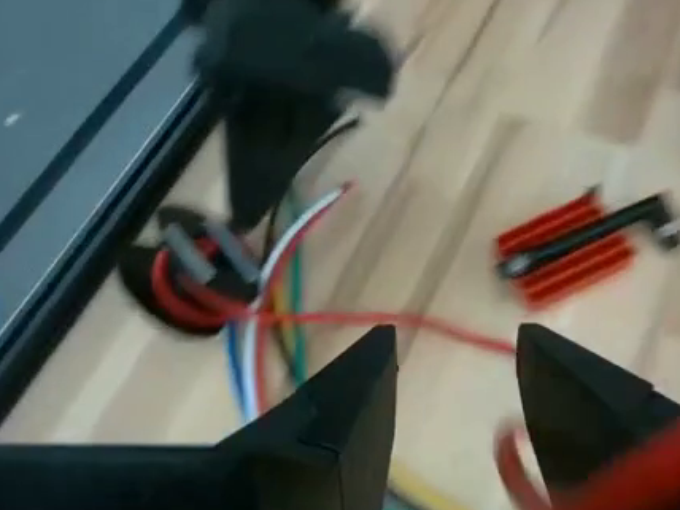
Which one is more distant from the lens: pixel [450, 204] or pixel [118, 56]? pixel [118, 56]
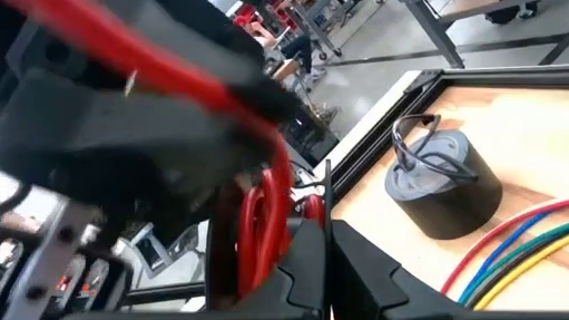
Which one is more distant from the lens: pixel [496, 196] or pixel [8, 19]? pixel [496, 196]
